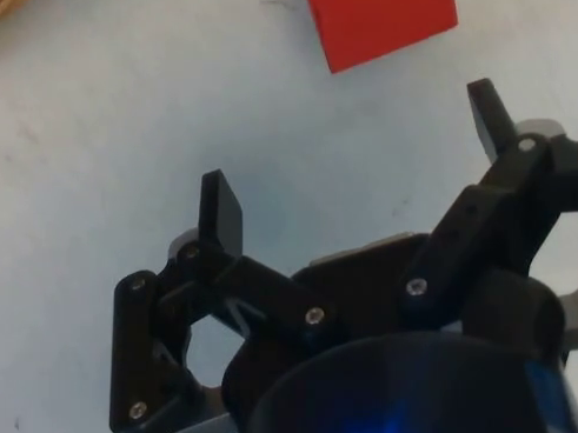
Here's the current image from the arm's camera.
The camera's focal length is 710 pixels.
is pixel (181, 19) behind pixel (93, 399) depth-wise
No
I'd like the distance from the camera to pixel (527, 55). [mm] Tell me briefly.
The depth is 338 mm.
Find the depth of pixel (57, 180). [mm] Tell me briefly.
Roughly 355 mm.
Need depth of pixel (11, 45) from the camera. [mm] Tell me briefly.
It's 309 mm away.
